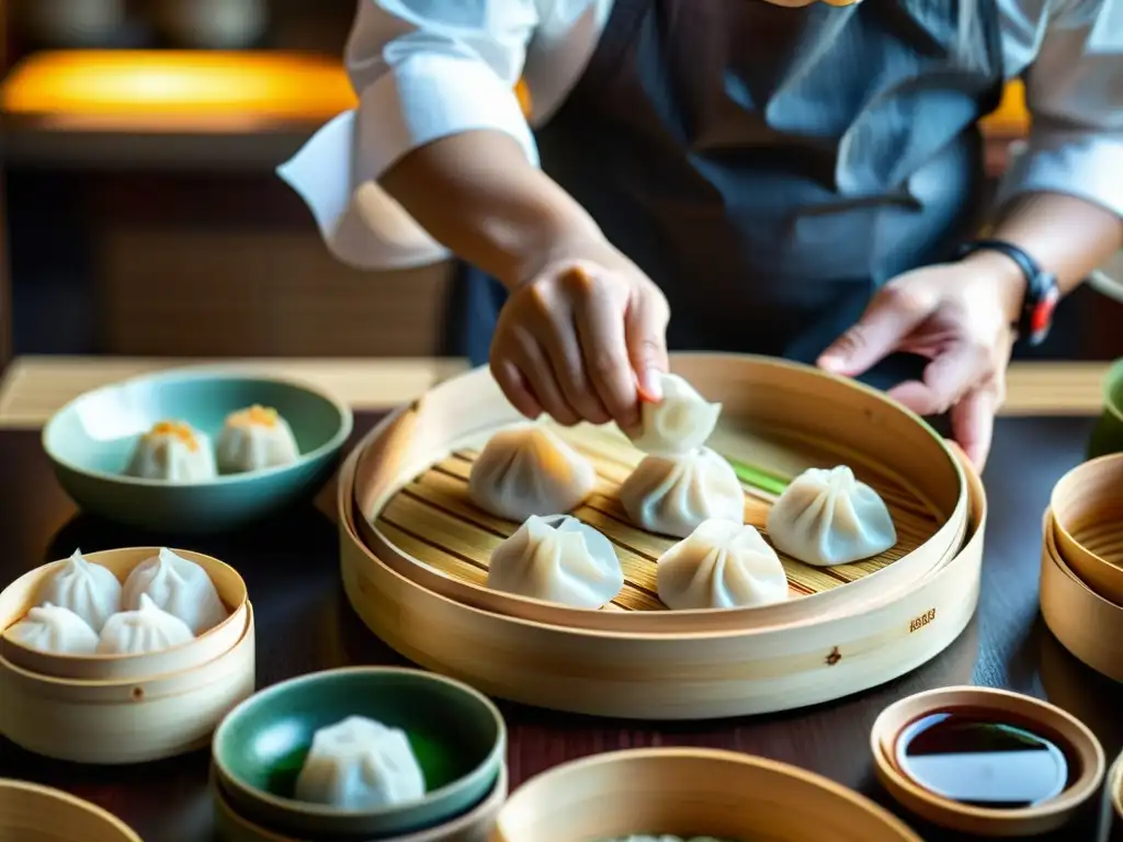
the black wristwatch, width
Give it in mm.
37mm

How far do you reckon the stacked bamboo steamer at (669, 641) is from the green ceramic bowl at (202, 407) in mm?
432mm

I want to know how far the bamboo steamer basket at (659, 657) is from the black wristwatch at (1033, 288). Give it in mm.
445mm

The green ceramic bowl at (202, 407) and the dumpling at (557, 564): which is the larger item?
The green ceramic bowl

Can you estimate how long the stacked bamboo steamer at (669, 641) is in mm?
294mm

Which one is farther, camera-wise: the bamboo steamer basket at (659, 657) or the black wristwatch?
The black wristwatch

